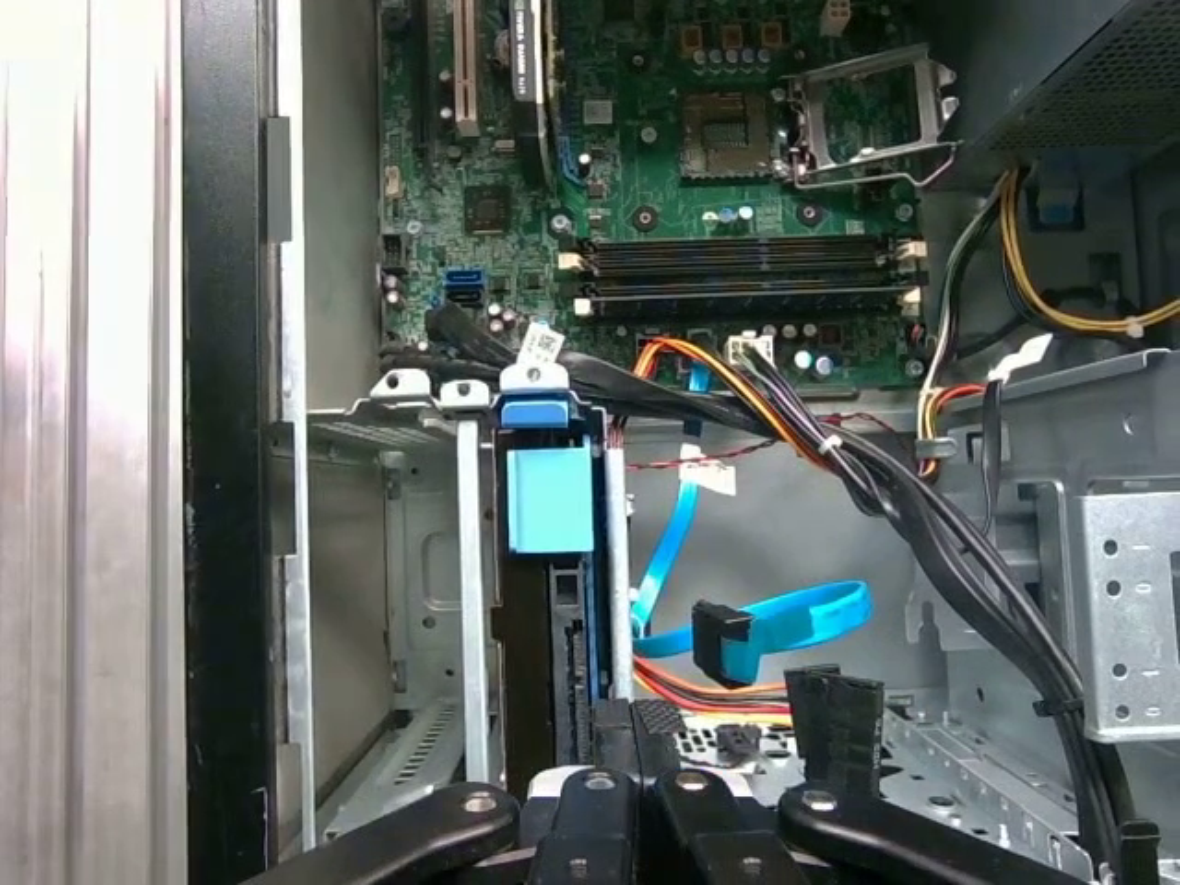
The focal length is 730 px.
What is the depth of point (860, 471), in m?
0.27
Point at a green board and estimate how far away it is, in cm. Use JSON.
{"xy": [633, 78], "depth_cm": 34.1}
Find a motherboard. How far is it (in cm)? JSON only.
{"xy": [603, 166], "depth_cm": 33.9}
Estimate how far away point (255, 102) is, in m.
0.18
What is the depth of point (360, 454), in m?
0.30
